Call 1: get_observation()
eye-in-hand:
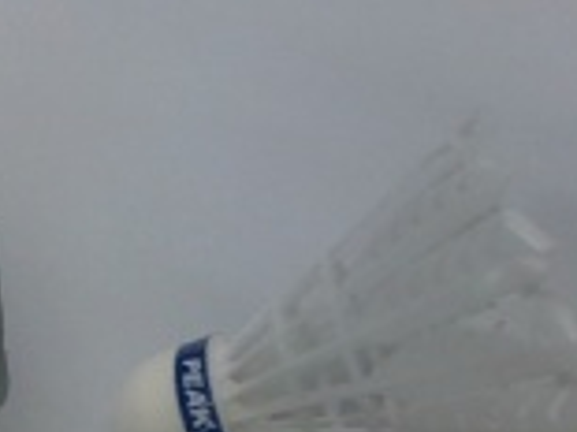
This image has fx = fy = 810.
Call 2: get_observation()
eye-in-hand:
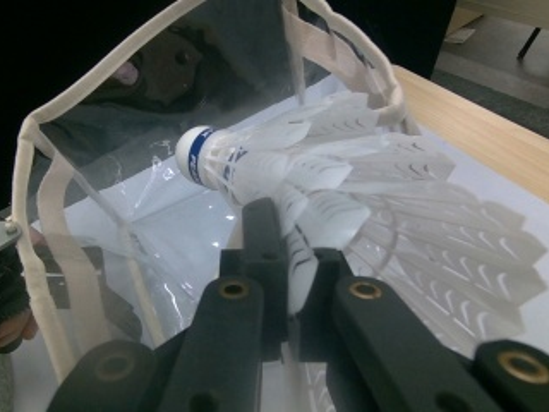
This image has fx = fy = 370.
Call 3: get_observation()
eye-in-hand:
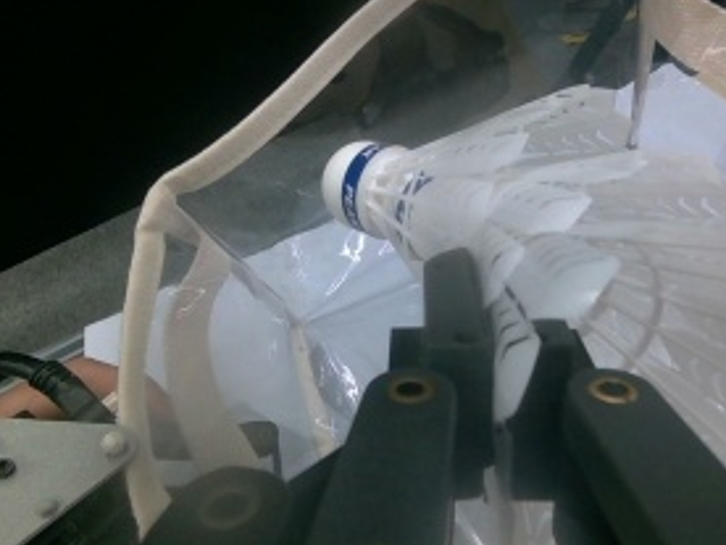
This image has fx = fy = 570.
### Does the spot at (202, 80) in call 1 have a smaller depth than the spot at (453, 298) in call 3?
No

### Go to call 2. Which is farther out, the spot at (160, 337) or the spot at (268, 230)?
The spot at (160, 337)

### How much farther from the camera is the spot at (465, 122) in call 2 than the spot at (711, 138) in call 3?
9.5 centimeters

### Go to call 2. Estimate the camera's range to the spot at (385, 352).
5.7 centimeters

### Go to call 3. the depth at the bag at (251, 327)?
38.5 centimeters

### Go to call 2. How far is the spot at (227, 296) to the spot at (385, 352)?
2.9 centimeters

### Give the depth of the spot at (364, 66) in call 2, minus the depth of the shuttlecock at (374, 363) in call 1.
13.1 centimeters

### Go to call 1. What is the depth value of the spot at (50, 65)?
21.6 centimeters

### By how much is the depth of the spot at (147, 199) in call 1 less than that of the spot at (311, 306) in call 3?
19.7 centimeters

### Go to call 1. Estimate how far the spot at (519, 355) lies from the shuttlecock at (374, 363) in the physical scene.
2.2 centimeters

